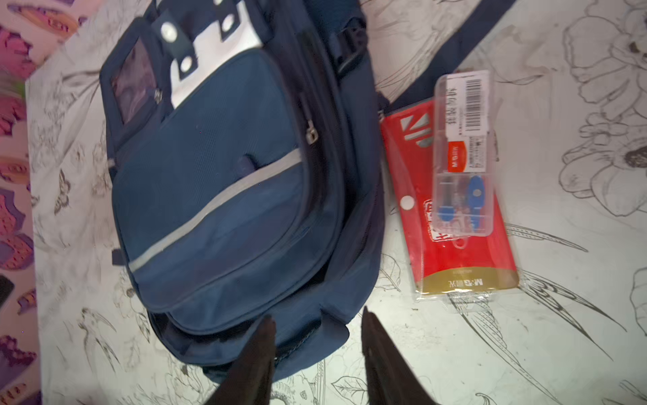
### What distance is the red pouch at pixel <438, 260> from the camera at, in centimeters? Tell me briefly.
About 20.3cm from the camera.

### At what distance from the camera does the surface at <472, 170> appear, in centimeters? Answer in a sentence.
The surface at <472, 170> sits about 18.2cm away.

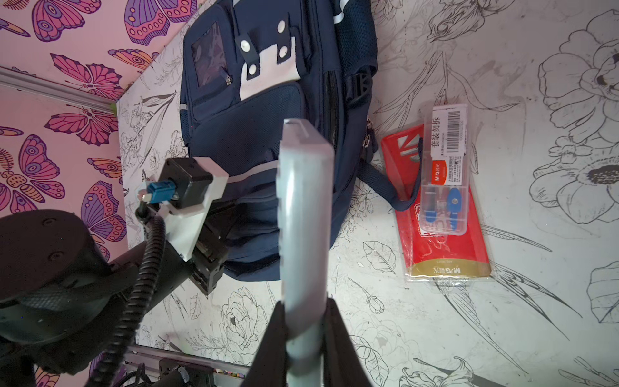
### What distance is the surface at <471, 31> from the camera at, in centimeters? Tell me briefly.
About 23.6cm from the camera.

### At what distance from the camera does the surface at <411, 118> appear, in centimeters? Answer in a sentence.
The surface at <411, 118> sits about 26.4cm away.

